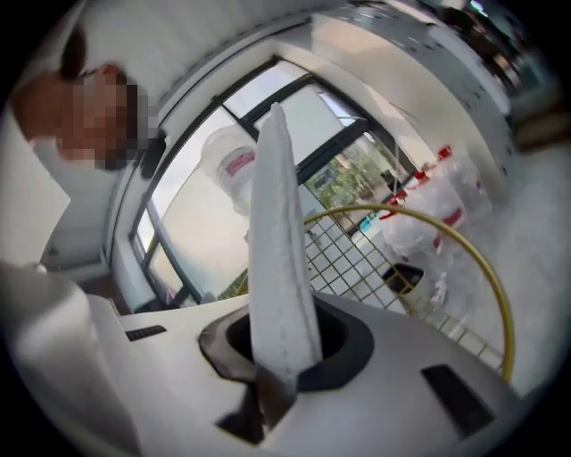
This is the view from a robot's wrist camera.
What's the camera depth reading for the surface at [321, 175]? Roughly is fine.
117 cm

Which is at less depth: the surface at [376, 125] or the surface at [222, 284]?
the surface at [376, 125]

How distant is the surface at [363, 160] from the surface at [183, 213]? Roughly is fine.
203 cm

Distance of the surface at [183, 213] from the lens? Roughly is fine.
134 cm

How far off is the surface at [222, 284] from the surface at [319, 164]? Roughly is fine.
155 cm

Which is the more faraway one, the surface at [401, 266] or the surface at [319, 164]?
the surface at [319, 164]

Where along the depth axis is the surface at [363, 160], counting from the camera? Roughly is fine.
112 cm

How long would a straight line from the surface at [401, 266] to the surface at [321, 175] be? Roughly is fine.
95 cm

